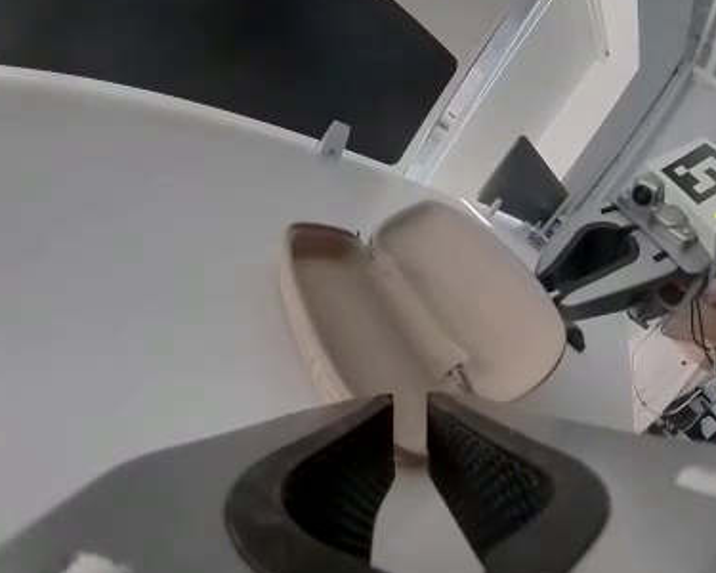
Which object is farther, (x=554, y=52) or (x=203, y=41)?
(x=554, y=52)

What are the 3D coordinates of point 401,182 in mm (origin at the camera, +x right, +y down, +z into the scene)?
(85, -211, 554)

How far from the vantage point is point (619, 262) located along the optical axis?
0.519ft

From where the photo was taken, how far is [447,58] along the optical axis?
405 millimetres

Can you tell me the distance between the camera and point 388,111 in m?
0.45

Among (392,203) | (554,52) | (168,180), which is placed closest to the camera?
(168,180)

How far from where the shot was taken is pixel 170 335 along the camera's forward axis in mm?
135

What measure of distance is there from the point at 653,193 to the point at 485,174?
1.17 metres

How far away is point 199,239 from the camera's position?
0.19 meters

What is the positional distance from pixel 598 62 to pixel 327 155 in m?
1.71

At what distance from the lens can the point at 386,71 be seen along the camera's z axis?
0.39m

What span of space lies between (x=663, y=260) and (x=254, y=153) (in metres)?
0.41

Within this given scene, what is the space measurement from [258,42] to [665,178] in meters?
0.46

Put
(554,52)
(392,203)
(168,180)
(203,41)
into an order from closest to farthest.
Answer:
(168,180)
(203,41)
(392,203)
(554,52)

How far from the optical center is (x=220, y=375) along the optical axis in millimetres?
135

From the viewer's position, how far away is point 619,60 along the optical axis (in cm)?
85.2

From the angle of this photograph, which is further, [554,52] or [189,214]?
[554,52]

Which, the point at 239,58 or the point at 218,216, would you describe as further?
the point at 239,58

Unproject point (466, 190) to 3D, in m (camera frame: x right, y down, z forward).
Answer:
(0.476, -0.430, 1.169)

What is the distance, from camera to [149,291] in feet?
0.47

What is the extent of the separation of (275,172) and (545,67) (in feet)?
4.06

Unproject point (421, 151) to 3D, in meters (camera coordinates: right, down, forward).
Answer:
(0.220, -0.495, 0.968)

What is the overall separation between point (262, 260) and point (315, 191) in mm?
155
